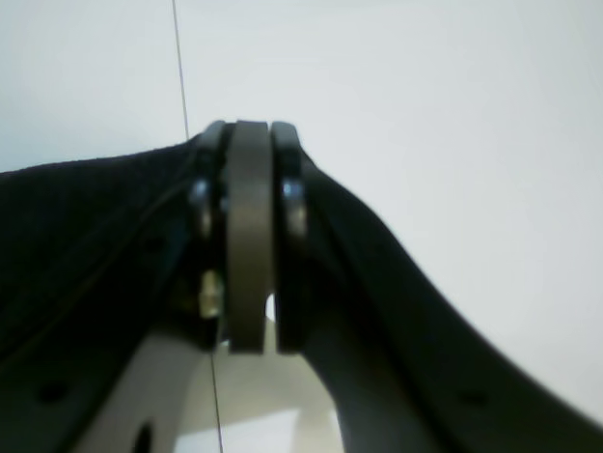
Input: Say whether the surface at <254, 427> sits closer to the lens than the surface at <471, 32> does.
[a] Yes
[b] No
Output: [a]
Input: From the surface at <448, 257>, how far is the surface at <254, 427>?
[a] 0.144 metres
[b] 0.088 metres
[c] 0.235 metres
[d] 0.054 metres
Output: [a]
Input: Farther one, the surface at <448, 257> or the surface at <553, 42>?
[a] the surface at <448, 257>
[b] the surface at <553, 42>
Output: [b]
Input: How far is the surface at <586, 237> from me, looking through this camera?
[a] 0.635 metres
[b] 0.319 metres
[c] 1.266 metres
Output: [b]
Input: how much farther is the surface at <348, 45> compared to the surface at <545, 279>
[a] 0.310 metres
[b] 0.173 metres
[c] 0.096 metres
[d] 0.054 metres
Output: [d]
